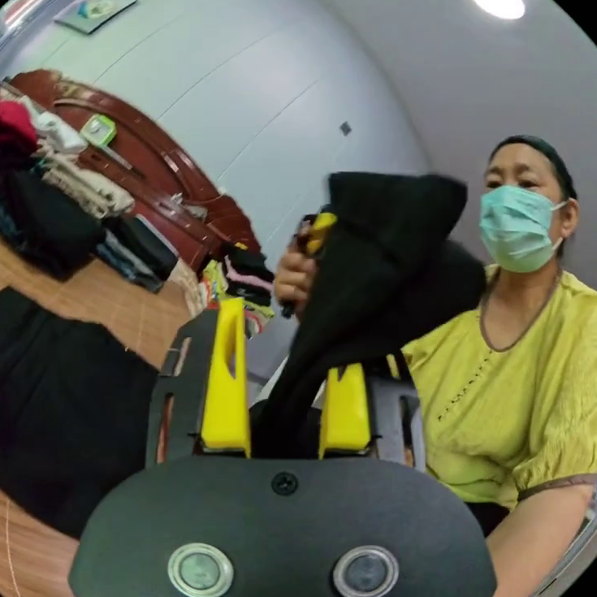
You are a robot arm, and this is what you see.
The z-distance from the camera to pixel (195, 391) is 0.2 ft.
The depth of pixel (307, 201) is 6.3 ft.
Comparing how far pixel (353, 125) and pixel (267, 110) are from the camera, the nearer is pixel (267, 110).
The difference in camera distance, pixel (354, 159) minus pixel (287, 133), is 1.2 ft.
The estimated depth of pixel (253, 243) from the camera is 5.5 ft.
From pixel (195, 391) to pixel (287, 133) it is 6.8 ft.
